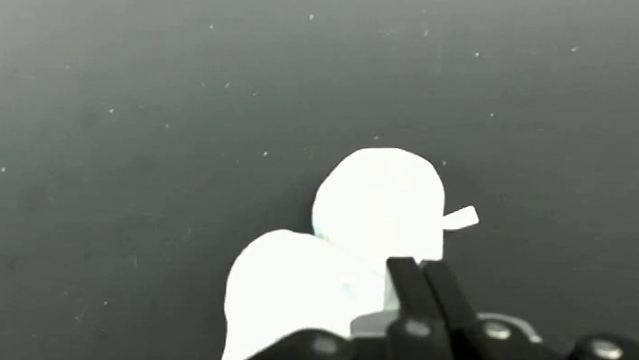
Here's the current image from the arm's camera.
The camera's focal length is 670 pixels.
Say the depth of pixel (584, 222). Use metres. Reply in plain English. The camera is separated from pixel (584, 222) by 0.369 m.
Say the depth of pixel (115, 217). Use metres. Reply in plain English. The camera is separated from pixel (115, 217) by 0.352 m.
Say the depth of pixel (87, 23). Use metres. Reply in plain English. The camera is separated from pixel (87, 23) by 0.336 m.
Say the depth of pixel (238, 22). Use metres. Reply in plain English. The camera is separated from pixel (238, 22) by 0.340 m.
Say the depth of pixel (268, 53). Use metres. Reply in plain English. The camera is separated from pixel (268, 53) by 0.343 m.
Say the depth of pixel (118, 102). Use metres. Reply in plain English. The camera is separated from pixel (118, 102) by 0.343 m.
